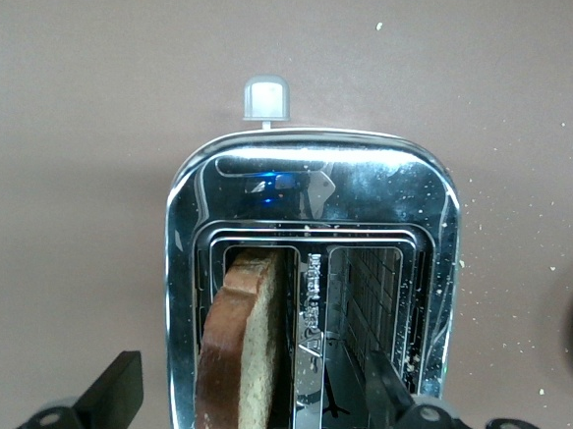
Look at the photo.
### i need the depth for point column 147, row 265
Roughly 371 millimeters from the viewpoint.

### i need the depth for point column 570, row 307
Roughly 410 millimeters from the viewpoint.

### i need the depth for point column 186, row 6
Roughly 326 millimeters from the viewpoint.

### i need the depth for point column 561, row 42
Roughly 352 millimeters from the viewpoint.

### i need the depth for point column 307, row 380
Roughly 202 millimeters from the viewpoint.

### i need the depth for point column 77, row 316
Roughly 378 millimeters from the viewpoint.

